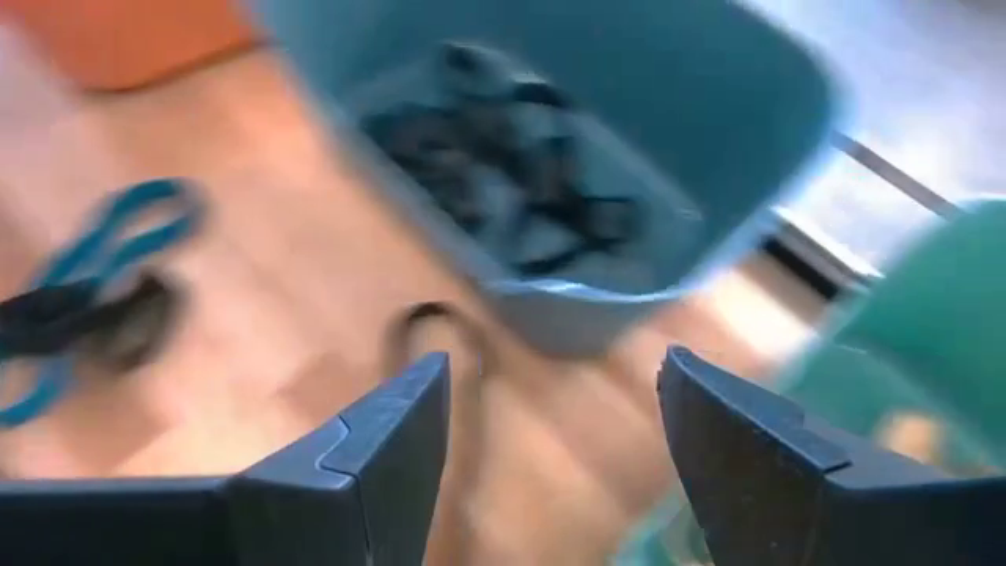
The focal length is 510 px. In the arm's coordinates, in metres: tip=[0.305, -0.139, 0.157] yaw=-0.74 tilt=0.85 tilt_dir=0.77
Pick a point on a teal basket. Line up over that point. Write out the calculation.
Teal basket: pixel (700, 93)
Where the gripper would land: (511, 474)
Offset right in the picture ≈ 0.106 m
Offset up in the picture ≈ 0.203 m
Picture right, in the arm's axes = (cos(yaw), sin(yaw)) = (cos(-0.74), sin(-0.74)) = (0.738, -0.674)
Picture up, in the arm's axes = (-sin(yaw), cos(yaw)) = (0.674, 0.738)
Move = offset right · picture right + offset up · picture up = 0.106 · (0.738, -0.674) + 0.203 · (0.674, 0.738) = (0.215, 0.078) m
Target = tip + move = (0.305, -0.139) + (0.215, 0.078) = (0.520, -0.061) m
Distance to move = √(0.215² + 0.078²) = 0.229 m
Lined up to begin with (within 0.02 m)? 0.229 ≥ 0.02, so no
